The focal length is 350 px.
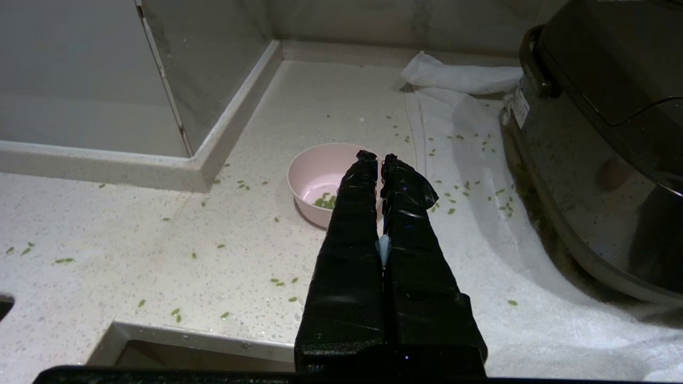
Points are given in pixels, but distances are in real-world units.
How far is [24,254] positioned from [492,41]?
2.586 feet

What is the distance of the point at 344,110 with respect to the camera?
0.596 metres

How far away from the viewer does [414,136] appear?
1.786 ft

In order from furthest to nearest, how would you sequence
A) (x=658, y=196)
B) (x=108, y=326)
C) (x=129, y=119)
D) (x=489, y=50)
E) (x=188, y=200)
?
1. (x=489, y=50)
2. (x=188, y=200)
3. (x=129, y=119)
4. (x=108, y=326)
5. (x=658, y=196)

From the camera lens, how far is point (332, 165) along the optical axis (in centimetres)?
46.0

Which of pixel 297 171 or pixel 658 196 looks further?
pixel 297 171

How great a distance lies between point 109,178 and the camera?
439 mm

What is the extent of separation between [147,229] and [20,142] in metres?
0.211

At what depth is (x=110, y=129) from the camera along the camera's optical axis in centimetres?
40.3

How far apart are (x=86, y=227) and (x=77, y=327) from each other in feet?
0.415

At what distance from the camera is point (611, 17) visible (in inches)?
12.67

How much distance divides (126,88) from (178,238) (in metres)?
0.167

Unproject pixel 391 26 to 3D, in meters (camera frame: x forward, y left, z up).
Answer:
(0.683, -0.092, 0.329)

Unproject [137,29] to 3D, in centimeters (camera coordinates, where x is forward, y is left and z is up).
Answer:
(32.0, 19.1, 15.3)

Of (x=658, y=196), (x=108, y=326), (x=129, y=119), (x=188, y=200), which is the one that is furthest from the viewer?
(x=188, y=200)

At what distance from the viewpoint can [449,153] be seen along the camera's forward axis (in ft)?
1.674

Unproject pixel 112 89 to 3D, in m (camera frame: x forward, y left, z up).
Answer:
(0.366, 0.244, 0.111)

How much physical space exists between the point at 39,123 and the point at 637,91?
0.597m

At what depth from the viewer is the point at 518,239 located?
398mm

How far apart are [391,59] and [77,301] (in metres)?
0.637

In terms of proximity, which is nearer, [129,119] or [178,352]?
[178,352]

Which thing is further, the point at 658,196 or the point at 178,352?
the point at 178,352

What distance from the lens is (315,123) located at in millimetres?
563
